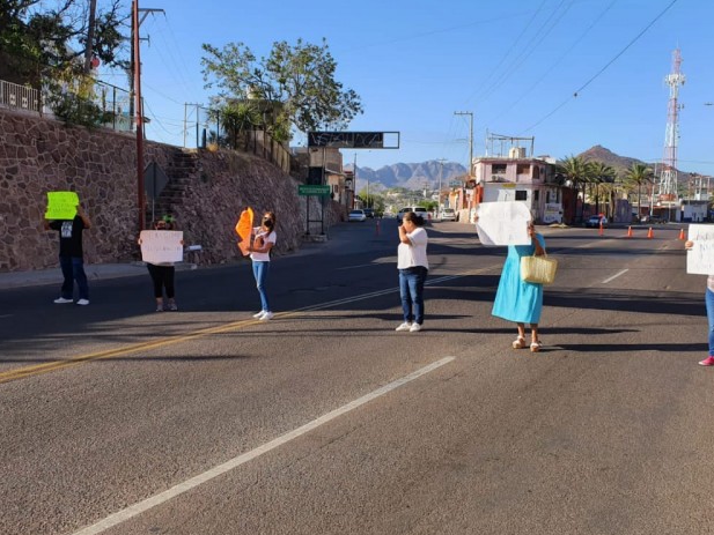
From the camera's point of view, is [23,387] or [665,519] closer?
[665,519]

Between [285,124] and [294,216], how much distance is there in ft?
45.5

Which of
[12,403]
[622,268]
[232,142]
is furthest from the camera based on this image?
[232,142]

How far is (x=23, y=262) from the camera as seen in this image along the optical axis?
1781 centimetres

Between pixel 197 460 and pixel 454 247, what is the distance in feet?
95.2

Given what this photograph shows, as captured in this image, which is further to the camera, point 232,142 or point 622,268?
point 232,142

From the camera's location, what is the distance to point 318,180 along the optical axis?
50430 mm

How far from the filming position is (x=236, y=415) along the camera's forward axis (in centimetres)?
537

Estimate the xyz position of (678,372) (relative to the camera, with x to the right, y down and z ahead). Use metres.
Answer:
(3.55, 1.16, 7.14)

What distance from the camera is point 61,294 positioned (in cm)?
1216

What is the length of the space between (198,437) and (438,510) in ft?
6.58

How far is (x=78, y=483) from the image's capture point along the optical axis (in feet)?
13.1

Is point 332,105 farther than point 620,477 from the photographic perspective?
Yes

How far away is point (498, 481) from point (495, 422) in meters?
1.20

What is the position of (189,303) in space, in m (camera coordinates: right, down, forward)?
(-3.14, 0.67, 12.01)

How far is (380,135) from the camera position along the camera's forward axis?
62.1 meters

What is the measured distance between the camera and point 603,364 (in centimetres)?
748

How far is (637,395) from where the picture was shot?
6.19m

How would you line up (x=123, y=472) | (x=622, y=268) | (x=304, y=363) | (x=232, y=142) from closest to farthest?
(x=123, y=472), (x=304, y=363), (x=622, y=268), (x=232, y=142)

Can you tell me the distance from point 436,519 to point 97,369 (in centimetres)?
449

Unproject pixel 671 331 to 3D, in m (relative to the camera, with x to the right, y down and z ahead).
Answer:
(4.73, 0.95, 9.72)

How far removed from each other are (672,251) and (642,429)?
27780mm

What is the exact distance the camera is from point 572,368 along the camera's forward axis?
7.27 metres
